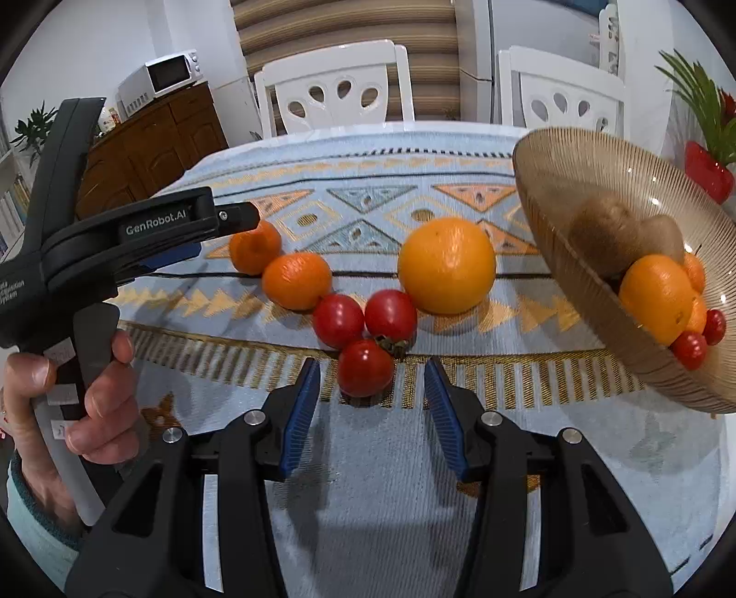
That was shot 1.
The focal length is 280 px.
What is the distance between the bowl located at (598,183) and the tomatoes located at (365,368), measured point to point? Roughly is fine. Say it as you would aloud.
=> Twenty-seven centimetres
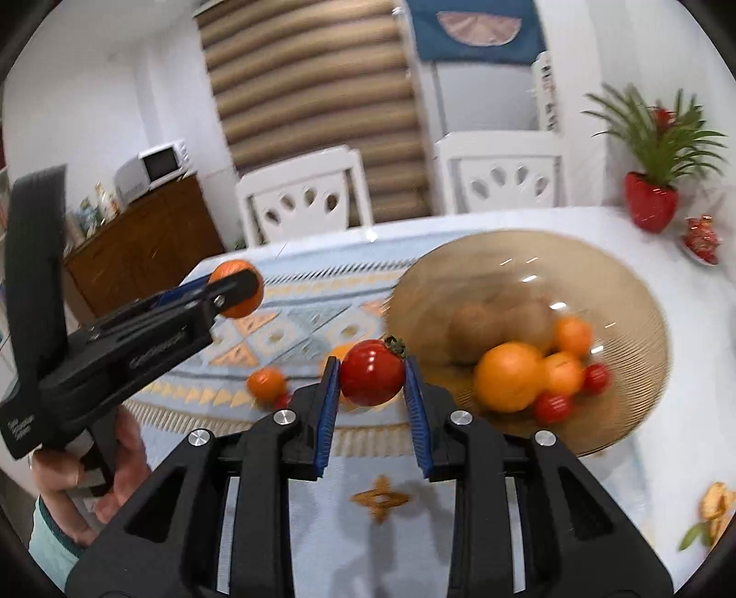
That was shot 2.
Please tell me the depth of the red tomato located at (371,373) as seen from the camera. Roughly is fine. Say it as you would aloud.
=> Eleven centimetres
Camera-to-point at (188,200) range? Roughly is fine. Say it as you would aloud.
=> One hundred fifty-one centimetres
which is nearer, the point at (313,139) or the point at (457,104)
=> The point at (457,104)
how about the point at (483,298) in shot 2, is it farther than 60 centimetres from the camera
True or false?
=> False
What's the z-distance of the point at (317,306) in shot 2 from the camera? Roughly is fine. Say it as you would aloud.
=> Thirty-nine centimetres
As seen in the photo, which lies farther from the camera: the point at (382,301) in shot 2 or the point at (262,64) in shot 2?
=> The point at (262,64) in shot 2
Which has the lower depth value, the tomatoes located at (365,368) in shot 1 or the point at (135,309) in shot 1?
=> The tomatoes located at (365,368) in shot 1
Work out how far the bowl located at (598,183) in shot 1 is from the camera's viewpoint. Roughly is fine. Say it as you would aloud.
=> Nineteen centimetres
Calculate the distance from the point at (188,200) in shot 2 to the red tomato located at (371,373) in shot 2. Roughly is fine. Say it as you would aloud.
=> One hundred ninety-three centimetres
